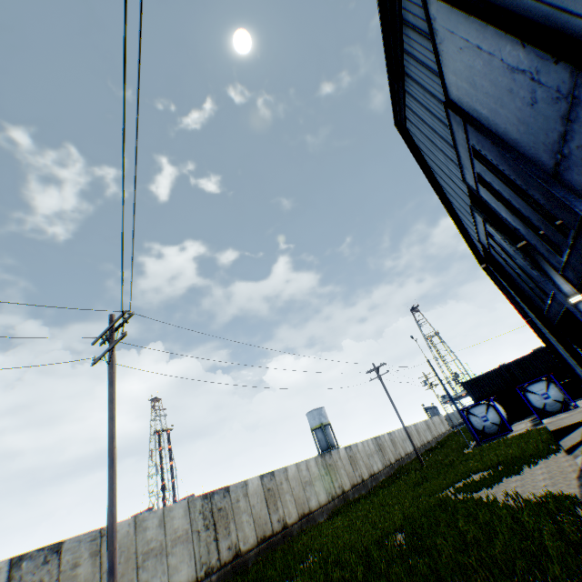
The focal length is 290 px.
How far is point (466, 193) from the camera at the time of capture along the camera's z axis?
1457cm

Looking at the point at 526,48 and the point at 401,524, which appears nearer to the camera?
the point at 526,48

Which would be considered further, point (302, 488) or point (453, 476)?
point (302, 488)

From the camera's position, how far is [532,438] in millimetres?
18062

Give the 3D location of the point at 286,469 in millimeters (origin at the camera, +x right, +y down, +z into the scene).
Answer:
(-267, 11638, 18953)

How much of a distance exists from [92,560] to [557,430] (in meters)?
21.6

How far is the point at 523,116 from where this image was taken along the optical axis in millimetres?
6652

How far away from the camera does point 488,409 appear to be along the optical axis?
88.3 ft

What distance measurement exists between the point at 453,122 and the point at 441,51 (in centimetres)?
254

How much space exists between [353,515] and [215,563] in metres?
7.27

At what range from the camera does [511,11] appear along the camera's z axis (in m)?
5.07

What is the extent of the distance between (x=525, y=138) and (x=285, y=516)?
2031cm

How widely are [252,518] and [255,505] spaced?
2.20 feet

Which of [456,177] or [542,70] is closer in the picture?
[542,70]

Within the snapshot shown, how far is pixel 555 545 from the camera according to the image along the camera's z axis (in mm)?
5336

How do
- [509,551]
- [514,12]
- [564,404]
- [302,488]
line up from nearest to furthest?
[514,12] → [509,551] → [302,488] → [564,404]

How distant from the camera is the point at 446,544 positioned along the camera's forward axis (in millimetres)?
7504

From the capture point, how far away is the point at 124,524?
36.5 feet

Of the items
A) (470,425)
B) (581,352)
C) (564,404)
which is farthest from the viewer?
(470,425)

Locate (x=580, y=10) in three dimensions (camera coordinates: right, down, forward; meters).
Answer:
(4.02, -3.89, 4.04)

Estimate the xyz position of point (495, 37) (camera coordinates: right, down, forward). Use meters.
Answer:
(4.08, -5.06, 5.81)

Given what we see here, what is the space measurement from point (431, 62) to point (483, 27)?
11.1ft

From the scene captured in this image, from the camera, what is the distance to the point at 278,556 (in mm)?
12781
